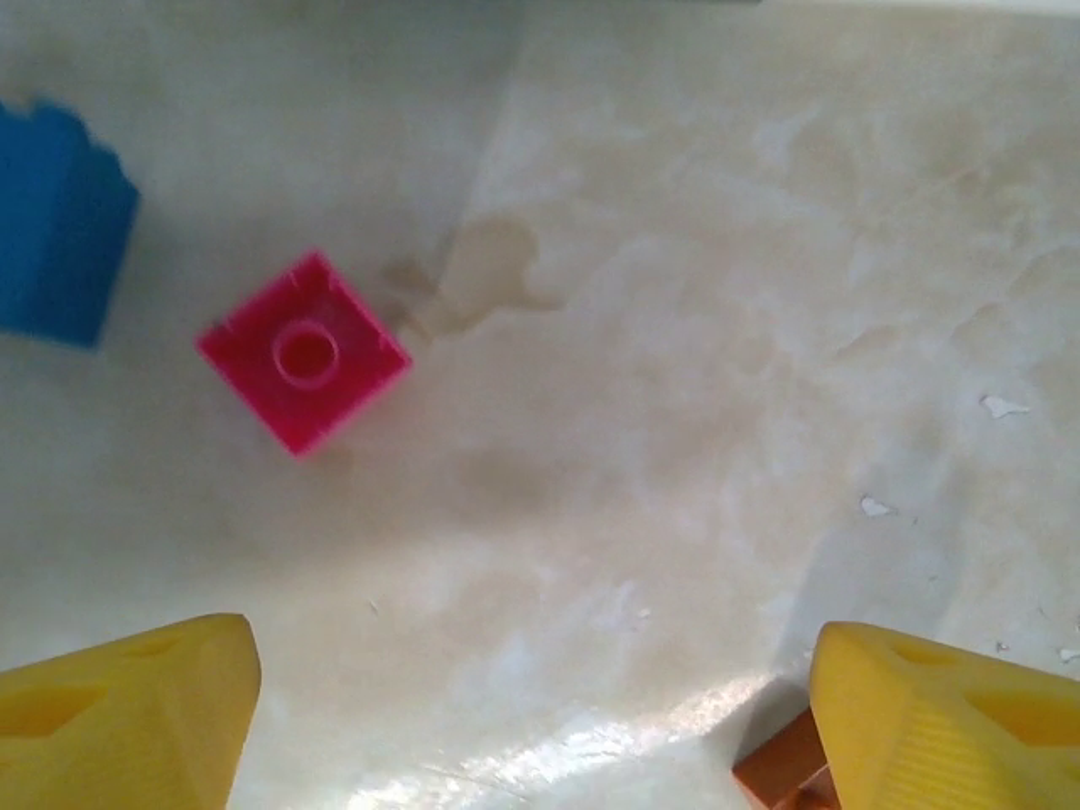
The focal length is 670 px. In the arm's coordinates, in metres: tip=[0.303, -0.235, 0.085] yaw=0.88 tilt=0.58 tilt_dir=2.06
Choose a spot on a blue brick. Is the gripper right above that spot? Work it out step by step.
Blue brick: at (61, 220)
Spot straight below the gripper: (463, 571)
Gap right in the image ~ -0.081 m
Gap up in the image ~ 0.072 m
Image right, in the arm's axes = (cos(yaw), sin(yaw)) = (cos(0.88), sin(0.88)) = (0.637, 0.771)
Image up, in the arm's axes = (-sin(yaw), cos(yaw)) = (-0.771, 0.637)
Move = gap right * image right + gap up * image up = -0.081 * (0.637, 0.771) + 0.072 * (-0.771, 0.637) = (-0.107, -0.017) m
Goal = tip + move = (0.303, -0.235) + (-0.107, -0.017) = (0.196, -0.252) m
Distance to move = sqrt((-0.107)**2 + (-0.017)**2) = 0.108 m
Lined up (within 0.02 m)? 0.108 >= 0.02, so no
